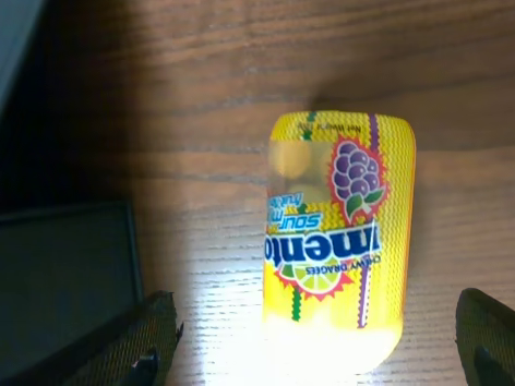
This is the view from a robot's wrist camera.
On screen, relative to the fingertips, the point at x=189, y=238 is higher.
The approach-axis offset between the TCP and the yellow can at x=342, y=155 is 3.8 cm.
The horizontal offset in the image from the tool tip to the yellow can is 1.0 cm right.
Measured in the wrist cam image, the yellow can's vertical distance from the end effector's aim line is 3.3 cm up.
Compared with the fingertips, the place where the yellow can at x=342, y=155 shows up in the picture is higher.
